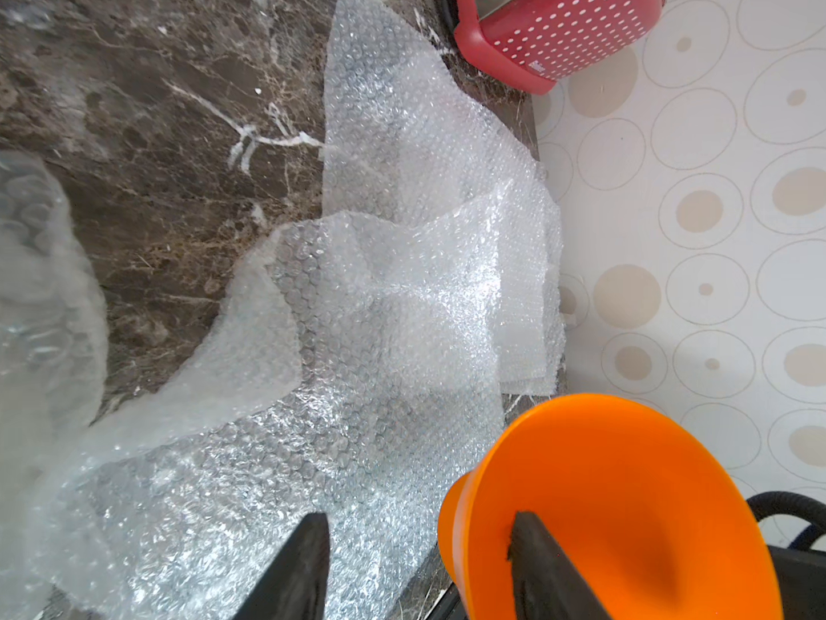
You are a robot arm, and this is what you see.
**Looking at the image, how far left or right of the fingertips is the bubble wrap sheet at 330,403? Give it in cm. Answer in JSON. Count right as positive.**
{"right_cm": -6}

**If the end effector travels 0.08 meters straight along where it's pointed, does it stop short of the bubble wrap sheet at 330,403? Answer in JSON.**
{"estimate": true}

